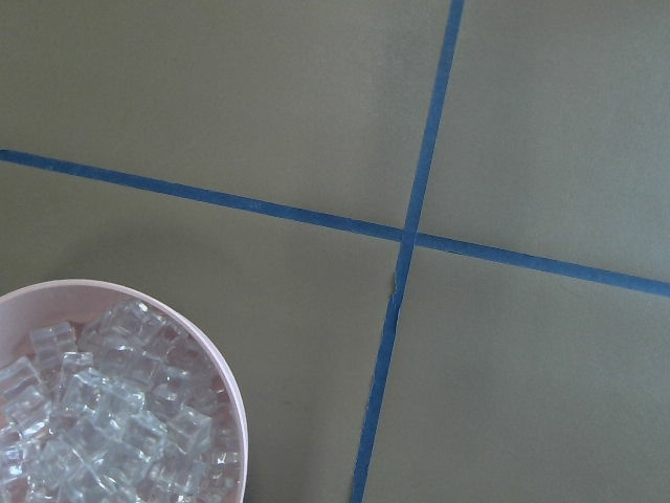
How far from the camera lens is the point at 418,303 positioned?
1.190 feet

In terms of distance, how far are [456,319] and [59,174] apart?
1.092ft

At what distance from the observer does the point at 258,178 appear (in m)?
0.379

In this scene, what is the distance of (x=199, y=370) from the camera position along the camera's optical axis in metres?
0.315

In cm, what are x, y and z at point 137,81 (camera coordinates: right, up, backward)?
(-16.1, 13.7, -39.3)

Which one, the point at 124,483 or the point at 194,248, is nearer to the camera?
the point at 124,483

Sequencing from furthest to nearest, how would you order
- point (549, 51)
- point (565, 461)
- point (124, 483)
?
point (549, 51), point (565, 461), point (124, 483)

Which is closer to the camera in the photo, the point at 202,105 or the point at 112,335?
the point at 112,335

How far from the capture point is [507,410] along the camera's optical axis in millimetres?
351

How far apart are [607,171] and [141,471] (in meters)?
0.387

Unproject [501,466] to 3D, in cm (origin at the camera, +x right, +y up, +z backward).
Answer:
(11.9, -15.6, -34.8)

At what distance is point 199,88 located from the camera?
0.390 meters

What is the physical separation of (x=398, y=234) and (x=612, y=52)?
0.720 ft

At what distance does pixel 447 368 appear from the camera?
357 millimetres

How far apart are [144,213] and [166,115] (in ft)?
0.264

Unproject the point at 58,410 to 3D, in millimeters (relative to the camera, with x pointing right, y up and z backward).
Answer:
(-181, -105, -315)

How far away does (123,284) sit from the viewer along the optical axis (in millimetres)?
376

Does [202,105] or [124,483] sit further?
[202,105]

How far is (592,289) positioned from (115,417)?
0.342m

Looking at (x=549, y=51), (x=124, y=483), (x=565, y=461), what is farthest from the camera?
(x=549, y=51)

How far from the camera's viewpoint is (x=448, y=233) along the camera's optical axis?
0.367 metres

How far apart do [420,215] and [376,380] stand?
12.9 centimetres

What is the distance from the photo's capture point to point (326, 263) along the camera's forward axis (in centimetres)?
36.9
